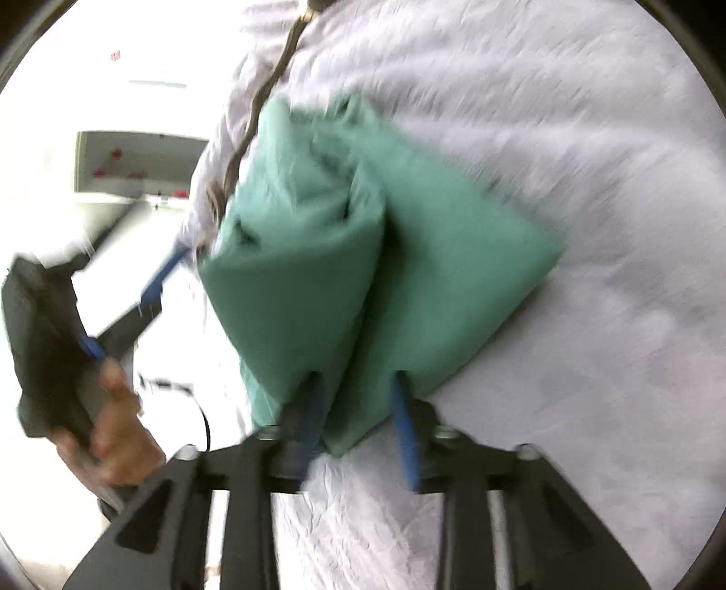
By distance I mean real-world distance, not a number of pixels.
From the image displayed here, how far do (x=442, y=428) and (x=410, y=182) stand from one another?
0.110 m

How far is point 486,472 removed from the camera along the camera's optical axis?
6.0 cm

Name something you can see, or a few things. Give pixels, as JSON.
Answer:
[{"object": "green cloth", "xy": [363, 254]}]

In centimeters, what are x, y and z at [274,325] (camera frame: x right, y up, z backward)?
(-3.0, -0.6, -10.0)

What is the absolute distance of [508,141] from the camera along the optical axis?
100mm

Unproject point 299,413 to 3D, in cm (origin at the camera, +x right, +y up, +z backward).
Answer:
(-1.9, -3.6, -9.0)

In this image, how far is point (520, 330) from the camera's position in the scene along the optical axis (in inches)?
3.98

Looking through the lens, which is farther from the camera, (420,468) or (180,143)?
(180,143)

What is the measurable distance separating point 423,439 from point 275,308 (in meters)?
0.066

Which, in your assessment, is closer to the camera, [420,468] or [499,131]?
[420,468]

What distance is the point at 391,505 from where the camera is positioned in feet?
0.475

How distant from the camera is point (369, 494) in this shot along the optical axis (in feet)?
0.523

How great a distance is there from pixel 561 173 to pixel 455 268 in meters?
0.063

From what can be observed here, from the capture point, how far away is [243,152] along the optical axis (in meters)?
0.500

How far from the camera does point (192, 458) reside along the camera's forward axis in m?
0.063

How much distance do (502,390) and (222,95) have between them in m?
2.280

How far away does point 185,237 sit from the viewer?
0.689 metres

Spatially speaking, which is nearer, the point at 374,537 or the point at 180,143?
the point at 374,537
